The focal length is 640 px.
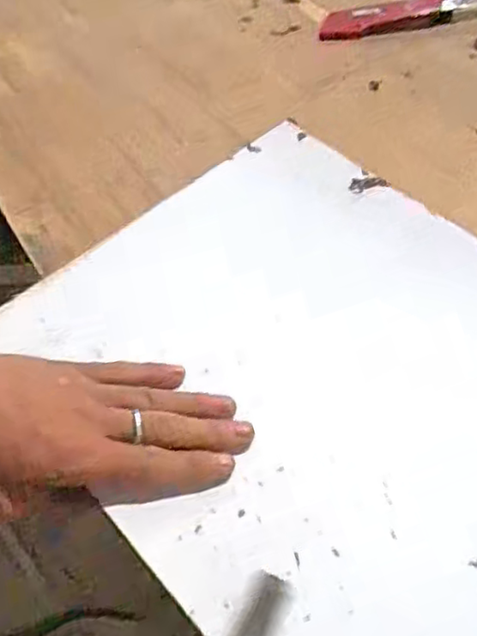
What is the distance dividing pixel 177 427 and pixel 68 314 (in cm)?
12.2

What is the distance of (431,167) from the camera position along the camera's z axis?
52.7 centimetres

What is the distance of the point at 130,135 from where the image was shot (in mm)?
576

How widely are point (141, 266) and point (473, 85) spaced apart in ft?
1.172

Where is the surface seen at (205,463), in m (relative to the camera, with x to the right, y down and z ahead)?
(-0.018, 0.080, 0.362)

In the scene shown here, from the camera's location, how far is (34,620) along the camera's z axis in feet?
3.468

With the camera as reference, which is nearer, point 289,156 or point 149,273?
point 149,273

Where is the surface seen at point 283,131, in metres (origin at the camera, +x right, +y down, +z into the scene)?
(0.038, -0.155, 0.523)

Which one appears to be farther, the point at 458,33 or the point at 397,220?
the point at 458,33

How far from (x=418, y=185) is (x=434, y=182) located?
1.4 centimetres

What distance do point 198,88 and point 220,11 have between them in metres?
0.138

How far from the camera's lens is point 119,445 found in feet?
1.168

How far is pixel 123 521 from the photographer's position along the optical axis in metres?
0.357

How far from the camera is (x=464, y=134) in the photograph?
0.543 m

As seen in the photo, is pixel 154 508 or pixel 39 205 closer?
pixel 154 508

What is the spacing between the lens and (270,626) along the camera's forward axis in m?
0.315

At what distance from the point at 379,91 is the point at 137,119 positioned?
22.5 cm

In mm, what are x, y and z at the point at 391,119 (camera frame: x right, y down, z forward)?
(136, -176, 558)

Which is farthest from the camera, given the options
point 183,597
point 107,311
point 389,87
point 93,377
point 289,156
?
point 389,87

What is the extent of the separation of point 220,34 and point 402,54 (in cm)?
18.5

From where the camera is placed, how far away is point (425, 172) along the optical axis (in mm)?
524

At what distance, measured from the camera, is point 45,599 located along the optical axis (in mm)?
1072

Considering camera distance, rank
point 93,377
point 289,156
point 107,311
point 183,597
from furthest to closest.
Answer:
point 289,156 > point 107,311 > point 93,377 > point 183,597
